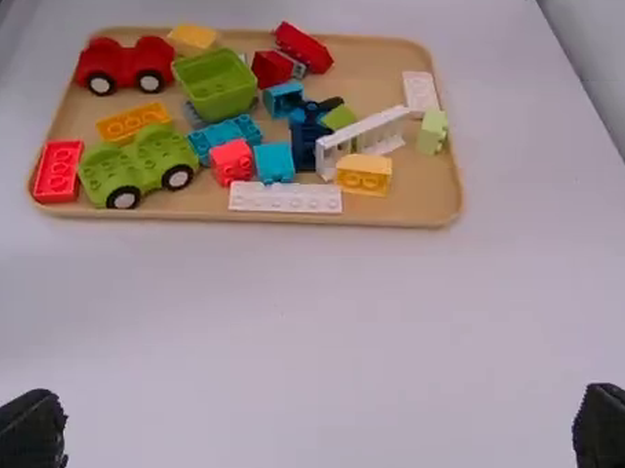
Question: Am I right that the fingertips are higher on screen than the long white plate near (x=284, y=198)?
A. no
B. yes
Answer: A. no

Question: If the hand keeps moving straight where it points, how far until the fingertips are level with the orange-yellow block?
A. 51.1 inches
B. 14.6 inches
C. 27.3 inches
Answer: B. 14.6 inches

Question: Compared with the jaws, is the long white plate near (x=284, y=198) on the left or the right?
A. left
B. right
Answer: A. left

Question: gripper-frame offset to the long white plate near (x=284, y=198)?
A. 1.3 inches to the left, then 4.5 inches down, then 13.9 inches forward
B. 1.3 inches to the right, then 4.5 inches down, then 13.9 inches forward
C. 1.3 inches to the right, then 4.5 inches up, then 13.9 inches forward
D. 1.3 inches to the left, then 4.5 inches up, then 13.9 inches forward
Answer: A. 1.3 inches to the left, then 4.5 inches down, then 13.9 inches forward

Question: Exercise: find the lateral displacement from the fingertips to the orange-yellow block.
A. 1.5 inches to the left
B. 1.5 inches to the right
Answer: B. 1.5 inches to the right

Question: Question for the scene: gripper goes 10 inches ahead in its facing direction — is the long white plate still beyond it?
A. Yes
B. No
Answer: A. Yes

